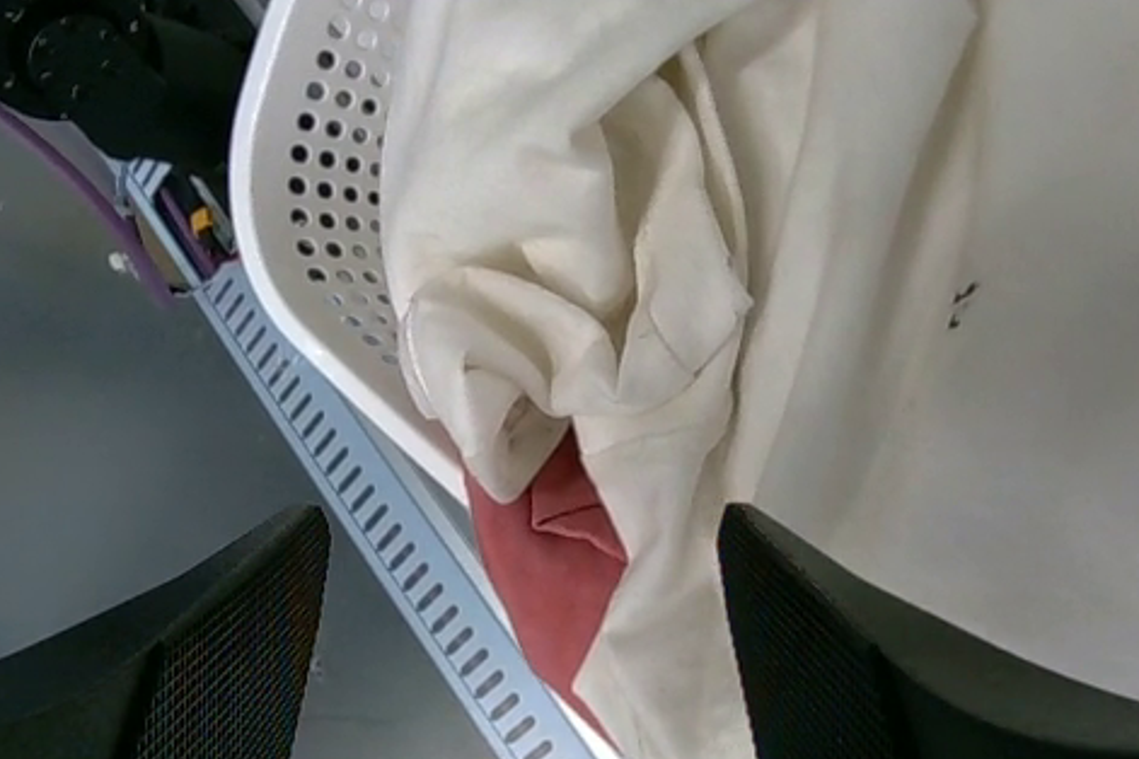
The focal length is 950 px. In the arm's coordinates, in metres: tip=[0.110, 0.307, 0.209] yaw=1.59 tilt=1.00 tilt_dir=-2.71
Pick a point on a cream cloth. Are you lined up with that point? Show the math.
Cream cloth: pixel (910, 175)
Going straight down, the gripper lands at: (691, 470)
Error right in the image ≈ 0.048 m
Error up in the image ≈ 0.054 m
Image right, in the arm's axes = (cos(yaw), sin(yaw)) = (cos(1.59), sin(1.59)) = (-0.019, 1.000)
Image up, in the arm's axes = (-sin(yaw), cos(yaw)) = (-1.000, -0.019)
Move = error right × image right + error up × image up = 0.048 × (-0.019, 1.000) + 0.054 × (-1.000, -0.019) = (-0.055, 0.047) m
Goal = tip + move = (0.110, 0.307) + (-0.055, 0.047) = (0.055, 0.354) m
Length of the move = √((-0.055)² + 0.047²) = 0.072 m
Lined up (within 0.02 m)? 0.072 ≥ 0.02, so no
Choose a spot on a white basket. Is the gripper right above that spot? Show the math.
White basket: pixel (293, 124)
Going straight down, the gripper lands at: (691, 470)
Error right in the image ≈ -0.178 m
Error up in the image ≈ 0.114 m
Image right, in the arm's axes = (cos(yaw), sin(yaw)) = (cos(1.59), sin(1.59)) = (-0.019, 1.000)
Image up, in the arm's axes = (-sin(yaw), cos(yaw)) = (-1.000, -0.019)
Move = error right × image right + error up × image up = -0.178 × (-0.019, 1.000) + 0.114 × (-1.000, -0.019) = (-0.111, -0.180) m
Goal = tip + move = (0.110, 0.307) + (-0.111, -0.180) = (-0.001, 0.127) m
Length of the move = √((-0.111)² + (-0.180)²) = 0.211 m
Lined up (within 0.02 m)? 0.211 ≥ 0.02, so no
